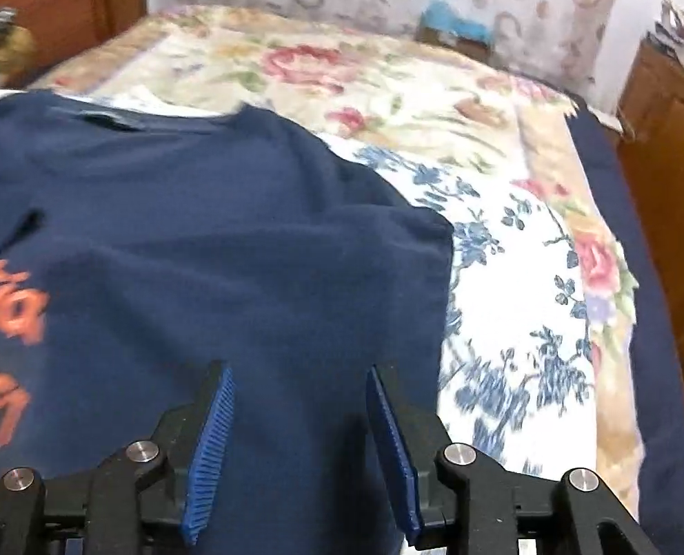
pixel (101, 341) vs pixel (532, 234) closest = pixel (101, 341)
pixel (69, 129) depth value (centimetres) = 24.7
pixel (129, 47) depth (from camera) (centimetres) = 93.1
